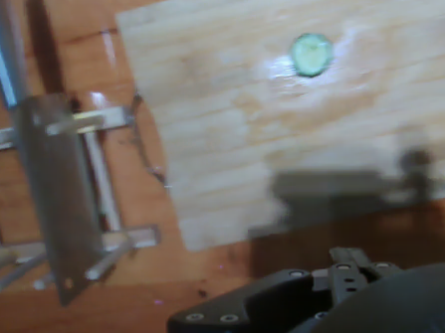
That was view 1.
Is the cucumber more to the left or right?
Right.
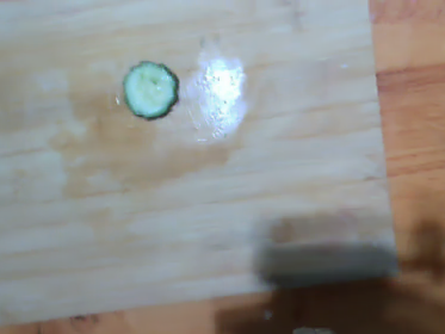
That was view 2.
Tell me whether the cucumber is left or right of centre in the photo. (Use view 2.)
Left.
